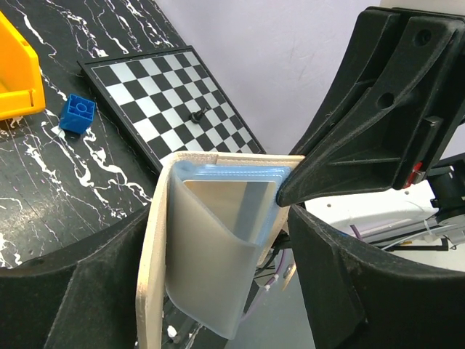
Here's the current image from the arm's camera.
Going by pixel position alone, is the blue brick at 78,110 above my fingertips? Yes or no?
yes
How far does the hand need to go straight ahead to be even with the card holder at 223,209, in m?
around 0.008 m
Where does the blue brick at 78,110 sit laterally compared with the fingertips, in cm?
19.7 cm left
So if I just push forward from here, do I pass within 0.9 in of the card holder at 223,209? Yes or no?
yes
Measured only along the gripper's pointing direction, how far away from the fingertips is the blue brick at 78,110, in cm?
around 22.5 cm
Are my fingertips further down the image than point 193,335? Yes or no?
no
